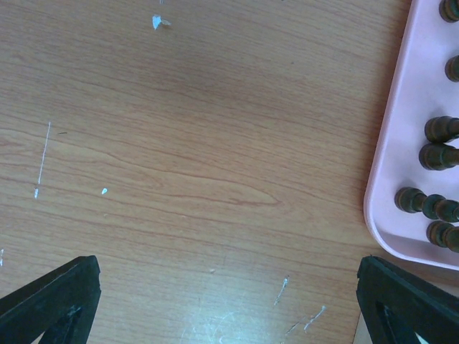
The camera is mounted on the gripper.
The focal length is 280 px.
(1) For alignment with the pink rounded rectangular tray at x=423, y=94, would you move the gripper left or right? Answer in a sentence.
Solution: The pink rounded rectangular tray lies to the gripper's right.
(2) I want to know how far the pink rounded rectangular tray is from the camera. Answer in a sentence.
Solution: The pink rounded rectangular tray lies at roughly 0.178 metres from the camera.
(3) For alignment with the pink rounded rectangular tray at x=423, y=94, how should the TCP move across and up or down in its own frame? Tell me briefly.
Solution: Go 0.125 metres to the right and 0.042 metres up.
